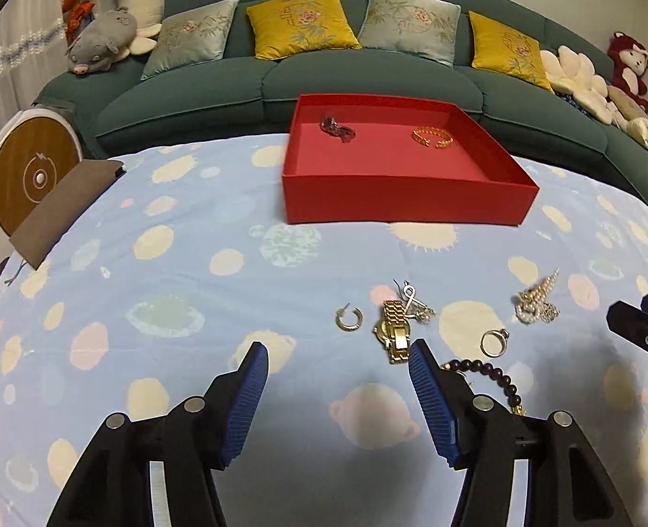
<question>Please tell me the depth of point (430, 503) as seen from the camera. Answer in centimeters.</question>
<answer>Approximately 10.8 cm.</answer>
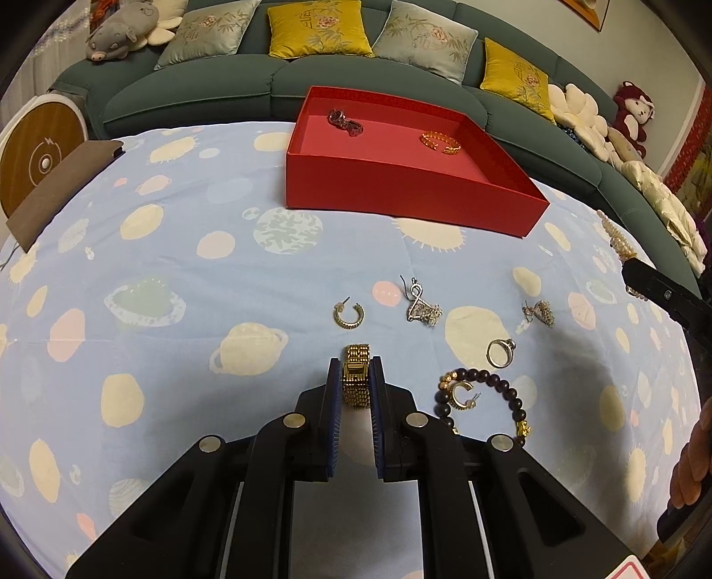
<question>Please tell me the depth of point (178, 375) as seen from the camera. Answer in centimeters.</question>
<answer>Approximately 12.3 cm.</answer>
